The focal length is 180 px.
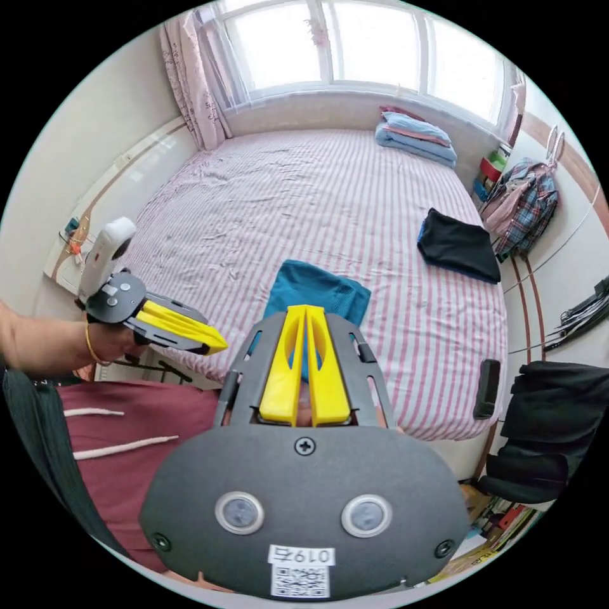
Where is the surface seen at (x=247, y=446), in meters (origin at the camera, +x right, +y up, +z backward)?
(-0.018, -0.042, -0.043)

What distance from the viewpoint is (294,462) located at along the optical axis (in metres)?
0.040

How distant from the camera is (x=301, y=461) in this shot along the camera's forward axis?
40 mm

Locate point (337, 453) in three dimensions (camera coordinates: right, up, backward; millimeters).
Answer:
(9, -43, -42)

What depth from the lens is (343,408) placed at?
61 millimetres

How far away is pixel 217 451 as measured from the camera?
40 mm

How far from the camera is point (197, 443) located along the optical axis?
0.041 metres

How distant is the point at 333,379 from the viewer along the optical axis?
7.2 cm

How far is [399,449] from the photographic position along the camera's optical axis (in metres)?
0.041

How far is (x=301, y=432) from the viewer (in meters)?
0.048

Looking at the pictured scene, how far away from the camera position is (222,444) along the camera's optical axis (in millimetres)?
42
